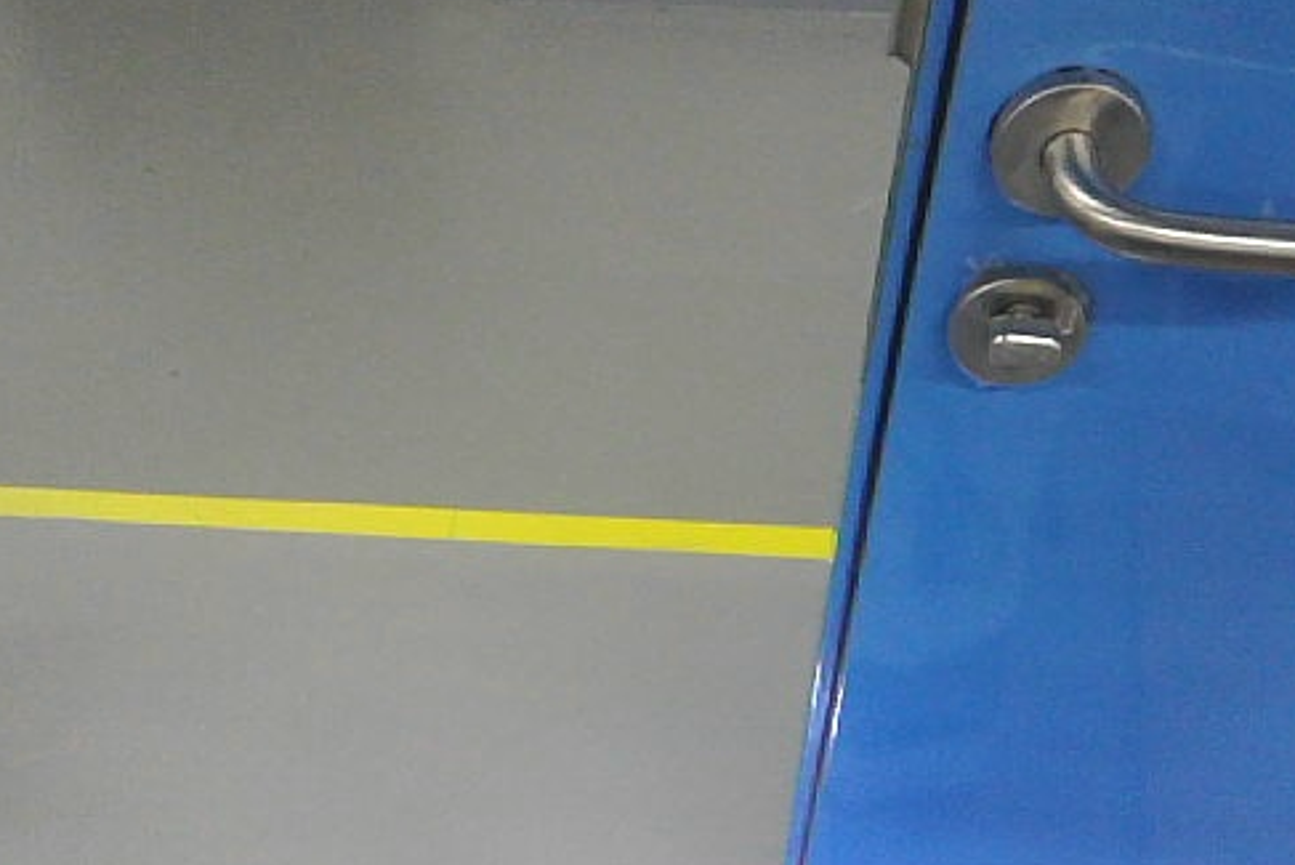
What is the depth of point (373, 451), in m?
1.846
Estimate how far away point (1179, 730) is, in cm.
71.7
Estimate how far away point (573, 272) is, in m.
2.102
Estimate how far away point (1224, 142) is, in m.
0.460
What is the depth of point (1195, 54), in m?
0.439
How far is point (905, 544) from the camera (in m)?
0.630
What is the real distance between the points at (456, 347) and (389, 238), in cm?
33.2
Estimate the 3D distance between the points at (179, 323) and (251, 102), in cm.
74.7
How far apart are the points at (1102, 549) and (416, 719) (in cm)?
106.3
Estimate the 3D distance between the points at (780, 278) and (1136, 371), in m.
1.605
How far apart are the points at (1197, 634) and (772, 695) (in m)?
0.927
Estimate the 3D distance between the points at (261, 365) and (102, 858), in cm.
84.2
